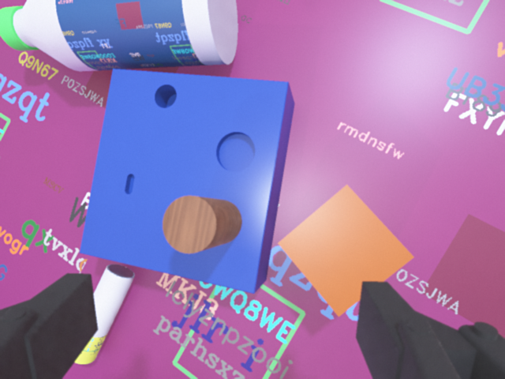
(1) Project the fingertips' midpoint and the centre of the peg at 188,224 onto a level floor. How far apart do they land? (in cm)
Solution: 4 cm
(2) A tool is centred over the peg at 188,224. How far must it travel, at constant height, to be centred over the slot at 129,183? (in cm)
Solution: 7 cm
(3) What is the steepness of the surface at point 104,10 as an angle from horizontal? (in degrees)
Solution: 24°
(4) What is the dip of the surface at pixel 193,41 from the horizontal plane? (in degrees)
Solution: 60°
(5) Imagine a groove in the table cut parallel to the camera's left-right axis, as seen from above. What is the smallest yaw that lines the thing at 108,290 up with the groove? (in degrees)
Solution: 63°
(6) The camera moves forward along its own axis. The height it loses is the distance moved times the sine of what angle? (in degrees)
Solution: 77°
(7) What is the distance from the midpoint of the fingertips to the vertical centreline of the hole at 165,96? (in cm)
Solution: 12 cm
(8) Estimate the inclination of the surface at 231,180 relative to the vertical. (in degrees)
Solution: 90°
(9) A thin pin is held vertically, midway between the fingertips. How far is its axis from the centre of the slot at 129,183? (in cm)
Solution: 10 cm
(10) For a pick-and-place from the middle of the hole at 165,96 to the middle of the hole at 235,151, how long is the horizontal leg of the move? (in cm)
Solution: 6 cm
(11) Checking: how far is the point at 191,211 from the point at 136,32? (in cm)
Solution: 13 cm
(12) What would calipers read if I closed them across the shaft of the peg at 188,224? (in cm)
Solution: 3 cm
